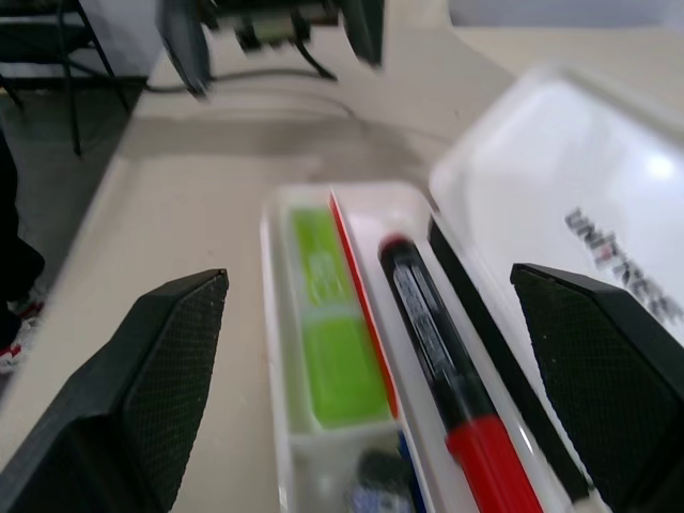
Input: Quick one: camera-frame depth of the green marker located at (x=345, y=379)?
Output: 0.153m.
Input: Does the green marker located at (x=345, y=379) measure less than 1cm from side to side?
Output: Nope.
